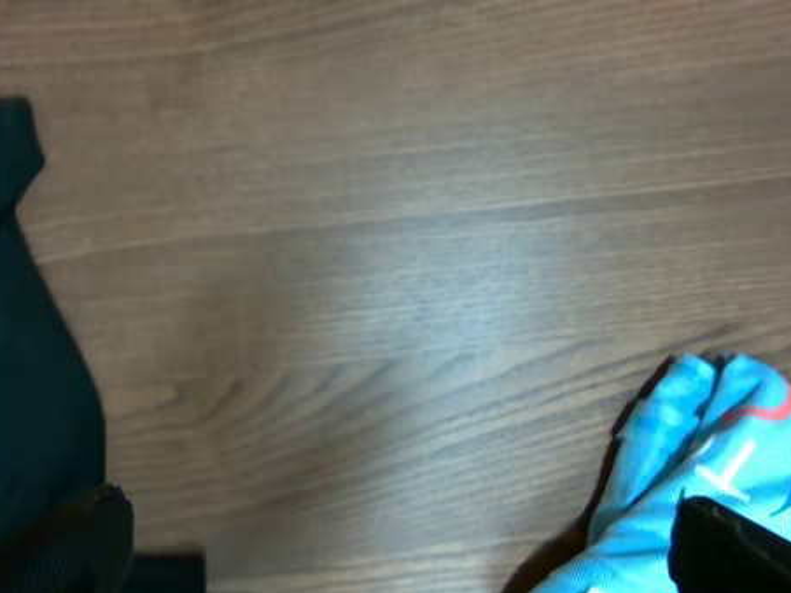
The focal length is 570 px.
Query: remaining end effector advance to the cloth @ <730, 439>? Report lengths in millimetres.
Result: approximately 194 millimeters
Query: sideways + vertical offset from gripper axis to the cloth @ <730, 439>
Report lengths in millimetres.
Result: right: 191 millimeters / down: 138 millimeters
